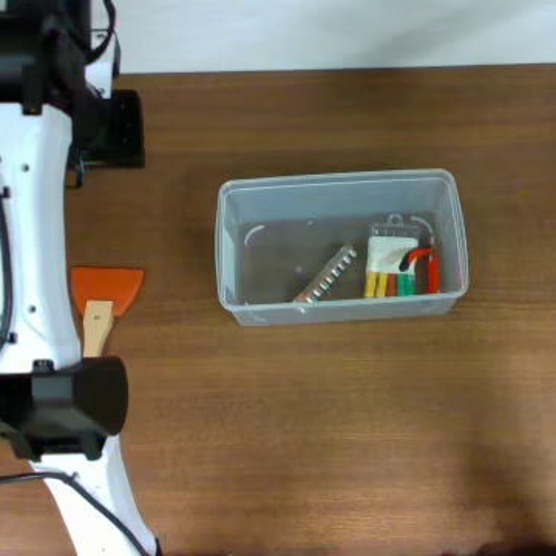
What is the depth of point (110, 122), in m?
0.627
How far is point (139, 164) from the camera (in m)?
0.663
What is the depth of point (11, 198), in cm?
46.1
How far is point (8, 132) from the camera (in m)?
0.462
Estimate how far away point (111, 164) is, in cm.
65.0
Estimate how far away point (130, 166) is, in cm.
66.2
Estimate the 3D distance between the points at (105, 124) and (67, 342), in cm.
22.0
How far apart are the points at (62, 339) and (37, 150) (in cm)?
12.7
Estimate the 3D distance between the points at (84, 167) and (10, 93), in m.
0.194
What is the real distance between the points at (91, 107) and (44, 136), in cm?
11.3
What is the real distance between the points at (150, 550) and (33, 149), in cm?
41.1
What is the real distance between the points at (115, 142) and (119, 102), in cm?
3.8
